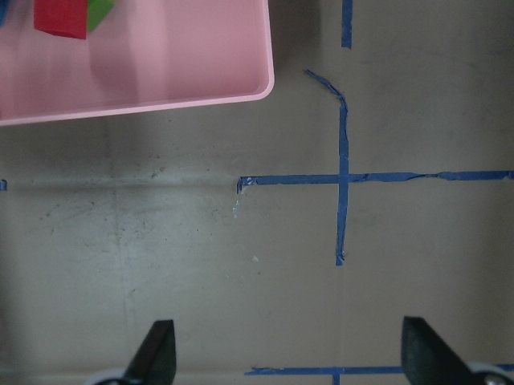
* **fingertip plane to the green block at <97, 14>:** 8.7 in
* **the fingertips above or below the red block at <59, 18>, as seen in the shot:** below
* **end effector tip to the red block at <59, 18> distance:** 12.3 in
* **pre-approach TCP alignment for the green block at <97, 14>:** left by 6.6 in; up by 8.1 in
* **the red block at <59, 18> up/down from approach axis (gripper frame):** up by 7.3 in
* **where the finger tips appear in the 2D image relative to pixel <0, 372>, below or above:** above
